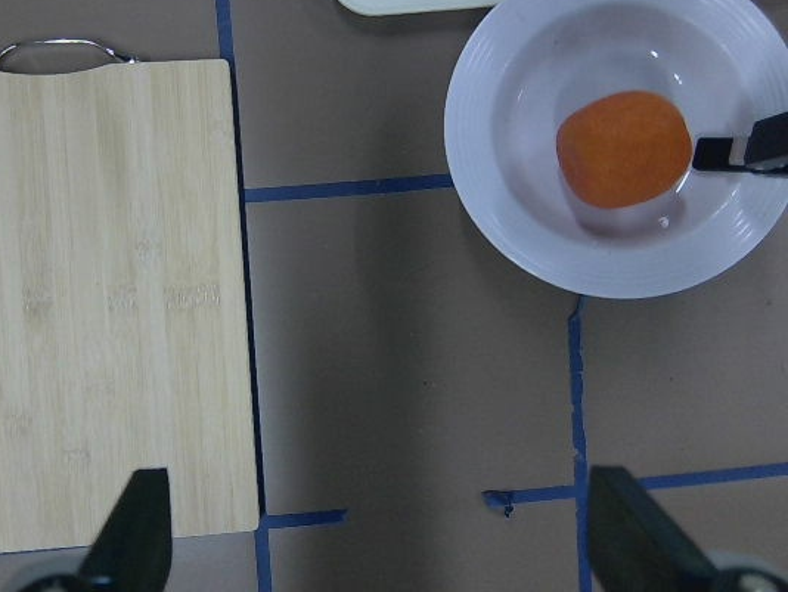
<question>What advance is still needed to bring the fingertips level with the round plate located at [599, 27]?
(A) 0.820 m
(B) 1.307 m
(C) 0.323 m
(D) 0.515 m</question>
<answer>(C)</answer>
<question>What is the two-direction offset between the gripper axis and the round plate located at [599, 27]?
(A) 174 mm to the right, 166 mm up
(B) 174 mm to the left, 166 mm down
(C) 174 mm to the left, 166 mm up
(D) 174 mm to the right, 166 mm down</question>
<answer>(A)</answer>
